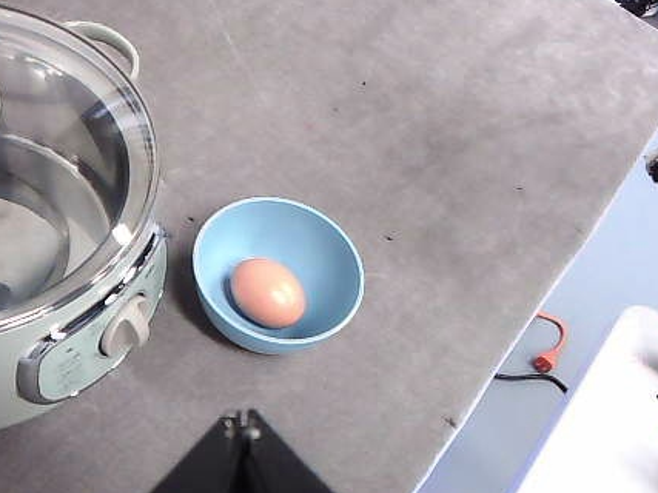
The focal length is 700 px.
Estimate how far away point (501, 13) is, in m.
0.783
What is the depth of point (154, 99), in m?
0.619
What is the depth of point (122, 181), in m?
0.424
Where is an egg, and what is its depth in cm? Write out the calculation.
Position in the image: (268, 295)
Endpoints: (239, 264), (297, 321)
Apparent size = √((297 - 239)² + (321 - 264)²) = 81 px
Physical size ≈ 5.8 cm
Distance from the camera = focal length · physical size / apparent size = 700 · 5.8 / 81 = 50.1 cm
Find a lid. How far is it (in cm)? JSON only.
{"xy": [11, 213], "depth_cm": 48.7}
